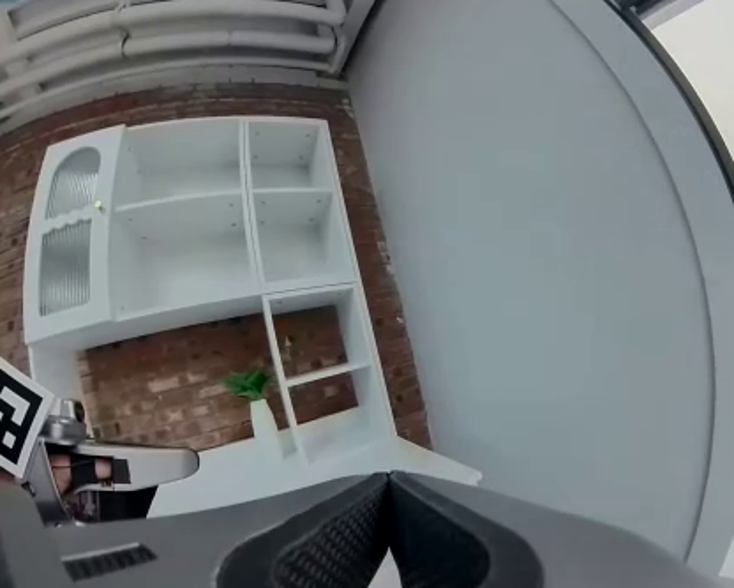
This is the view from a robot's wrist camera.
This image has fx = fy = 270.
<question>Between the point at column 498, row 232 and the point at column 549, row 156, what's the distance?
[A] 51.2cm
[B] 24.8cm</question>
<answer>B</answer>
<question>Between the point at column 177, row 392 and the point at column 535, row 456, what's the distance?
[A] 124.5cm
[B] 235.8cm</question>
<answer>A</answer>
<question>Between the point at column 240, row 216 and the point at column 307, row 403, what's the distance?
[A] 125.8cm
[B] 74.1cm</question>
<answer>B</answer>
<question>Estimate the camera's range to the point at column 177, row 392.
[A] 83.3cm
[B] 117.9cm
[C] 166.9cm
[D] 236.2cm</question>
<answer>A</answer>
